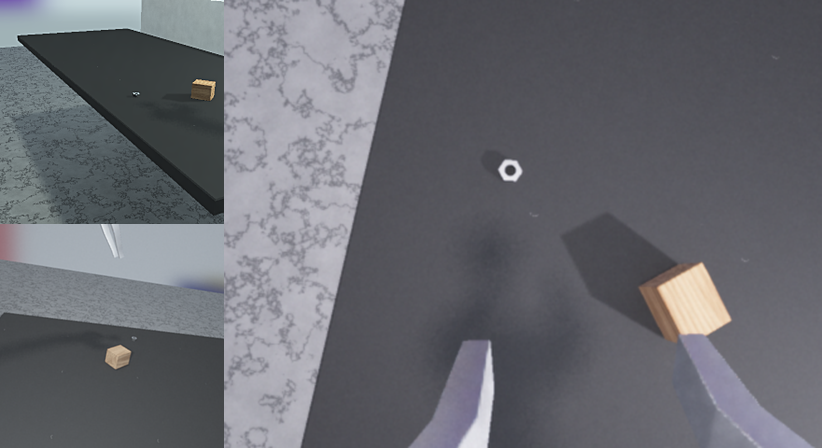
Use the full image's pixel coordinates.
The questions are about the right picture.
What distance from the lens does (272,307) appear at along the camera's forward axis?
95.3 centimetres

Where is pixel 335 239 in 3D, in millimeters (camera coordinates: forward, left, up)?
(981, 402, -37)

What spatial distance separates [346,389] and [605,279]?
0.728ft

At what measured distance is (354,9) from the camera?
3.449ft

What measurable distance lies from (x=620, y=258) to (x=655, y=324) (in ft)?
0.21

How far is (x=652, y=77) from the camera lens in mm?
393

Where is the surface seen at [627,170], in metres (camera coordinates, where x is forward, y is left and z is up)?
(0.380, -0.092, 0.046)

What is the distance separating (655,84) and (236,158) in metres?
0.94

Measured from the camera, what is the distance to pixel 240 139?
99.3cm

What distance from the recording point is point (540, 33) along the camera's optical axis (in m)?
0.39

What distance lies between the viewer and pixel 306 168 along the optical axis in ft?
3.27

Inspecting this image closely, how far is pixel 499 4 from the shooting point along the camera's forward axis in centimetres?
38.9

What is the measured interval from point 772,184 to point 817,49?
142 mm

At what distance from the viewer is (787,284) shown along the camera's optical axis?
37.9cm
